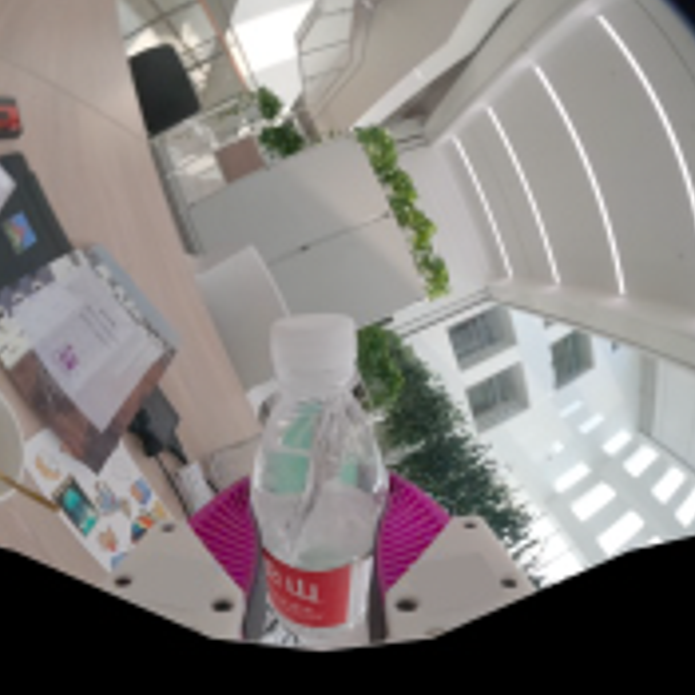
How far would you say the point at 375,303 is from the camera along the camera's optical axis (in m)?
2.752

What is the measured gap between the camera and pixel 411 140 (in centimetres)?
637.7

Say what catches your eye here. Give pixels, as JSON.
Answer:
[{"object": "clear ribbed plastic water bottle", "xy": [315, 490]}, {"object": "cluttered table", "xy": [37, 133]}]

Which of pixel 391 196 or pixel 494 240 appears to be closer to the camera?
pixel 391 196

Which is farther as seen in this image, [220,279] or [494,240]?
[494,240]

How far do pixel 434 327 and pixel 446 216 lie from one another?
232.8 centimetres

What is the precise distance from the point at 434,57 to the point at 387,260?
4.204m

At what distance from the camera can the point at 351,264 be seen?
8.702 feet

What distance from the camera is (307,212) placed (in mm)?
2513

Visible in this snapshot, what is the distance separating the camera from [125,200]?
0.527 metres

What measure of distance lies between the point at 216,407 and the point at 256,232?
2136 mm

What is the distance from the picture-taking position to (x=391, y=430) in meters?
4.228

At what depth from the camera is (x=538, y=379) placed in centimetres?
590.1

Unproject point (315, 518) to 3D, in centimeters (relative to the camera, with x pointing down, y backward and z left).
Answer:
(5.5, -10.2, 0.9)

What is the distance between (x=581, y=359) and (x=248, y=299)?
6313mm

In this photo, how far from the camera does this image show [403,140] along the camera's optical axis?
6.340 m

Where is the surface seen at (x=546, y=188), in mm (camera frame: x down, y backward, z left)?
(-2731, -4879, -3557)

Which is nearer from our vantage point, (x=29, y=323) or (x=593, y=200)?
(x=29, y=323)
